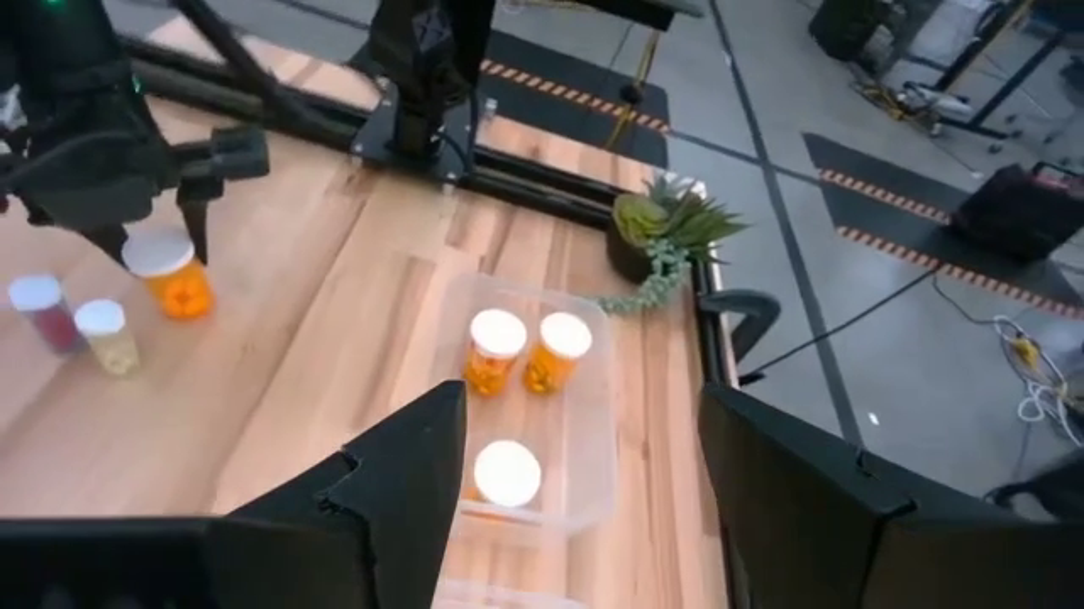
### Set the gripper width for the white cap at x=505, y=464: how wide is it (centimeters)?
~4.5 cm

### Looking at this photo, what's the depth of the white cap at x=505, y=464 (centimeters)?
~37.0 cm

